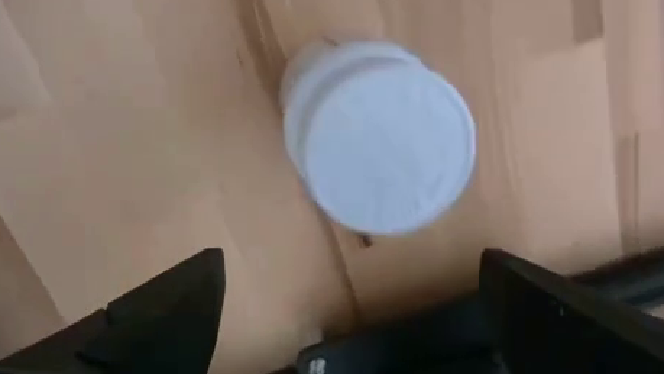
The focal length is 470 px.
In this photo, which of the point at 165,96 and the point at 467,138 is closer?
the point at 467,138

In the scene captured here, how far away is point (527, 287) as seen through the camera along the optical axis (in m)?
0.09

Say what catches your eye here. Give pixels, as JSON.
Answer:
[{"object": "white-capped bottle", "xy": [378, 135]}]

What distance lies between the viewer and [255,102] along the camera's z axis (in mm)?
192

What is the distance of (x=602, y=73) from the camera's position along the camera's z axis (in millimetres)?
206

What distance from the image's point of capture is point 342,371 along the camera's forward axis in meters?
0.21

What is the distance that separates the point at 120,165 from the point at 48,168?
0.03m

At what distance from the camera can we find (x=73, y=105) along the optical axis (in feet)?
0.60

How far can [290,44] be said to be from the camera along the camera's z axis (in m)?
0.19

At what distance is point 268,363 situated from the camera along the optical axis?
237 millimetres

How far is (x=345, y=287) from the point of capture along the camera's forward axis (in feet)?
0.75

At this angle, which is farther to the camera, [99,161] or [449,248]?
[449,248]

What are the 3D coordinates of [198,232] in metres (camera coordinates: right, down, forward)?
(-0.060, 0.021, 0.209)

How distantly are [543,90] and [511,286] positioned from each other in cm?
13.9

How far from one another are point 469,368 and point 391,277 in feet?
0.17

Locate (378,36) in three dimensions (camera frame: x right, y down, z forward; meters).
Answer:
(0.018, -0.060, 0.189)

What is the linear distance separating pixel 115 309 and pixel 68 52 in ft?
0.47
